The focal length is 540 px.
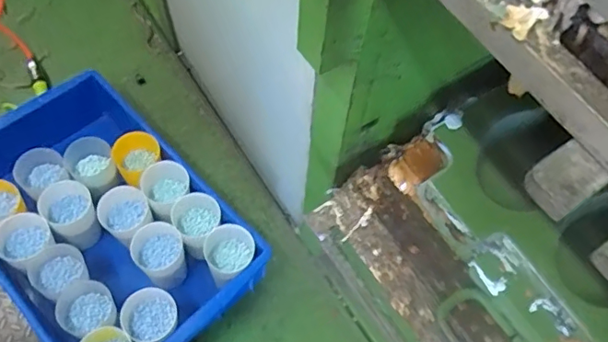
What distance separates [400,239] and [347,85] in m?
0.161

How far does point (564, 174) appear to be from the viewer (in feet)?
0.566

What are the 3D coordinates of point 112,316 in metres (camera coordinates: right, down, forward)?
(-0.238, 0.182, 0.669)

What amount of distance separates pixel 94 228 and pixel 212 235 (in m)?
0.168

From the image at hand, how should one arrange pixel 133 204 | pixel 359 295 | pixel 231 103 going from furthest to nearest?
1. pixel 231 103
2. pixel 133 204
3. pixel 359 295

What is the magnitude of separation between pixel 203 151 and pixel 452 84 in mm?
468

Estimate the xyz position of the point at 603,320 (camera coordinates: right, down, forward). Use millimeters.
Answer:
(236, 118, 423)

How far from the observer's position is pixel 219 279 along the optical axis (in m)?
0.707

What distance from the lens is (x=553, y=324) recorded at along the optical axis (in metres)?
0.432

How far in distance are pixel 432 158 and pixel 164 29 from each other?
69.2 cm

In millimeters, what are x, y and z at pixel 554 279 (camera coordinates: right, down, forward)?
(203, 89, 436)

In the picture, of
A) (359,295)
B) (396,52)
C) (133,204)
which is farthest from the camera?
(133,204)

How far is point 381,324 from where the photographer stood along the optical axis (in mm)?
463

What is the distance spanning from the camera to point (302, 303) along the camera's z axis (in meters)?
0.763

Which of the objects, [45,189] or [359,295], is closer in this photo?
[359,295]

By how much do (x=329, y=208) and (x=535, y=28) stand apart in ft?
1.108

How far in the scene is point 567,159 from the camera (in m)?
0.175

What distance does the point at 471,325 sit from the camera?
45.9 cm

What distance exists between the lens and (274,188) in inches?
33.35

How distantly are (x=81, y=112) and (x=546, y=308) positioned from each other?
0.707 m

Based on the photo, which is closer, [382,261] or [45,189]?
[382,261]

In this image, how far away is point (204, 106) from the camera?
919mm

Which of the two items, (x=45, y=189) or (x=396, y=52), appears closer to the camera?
(x=396, y=52)
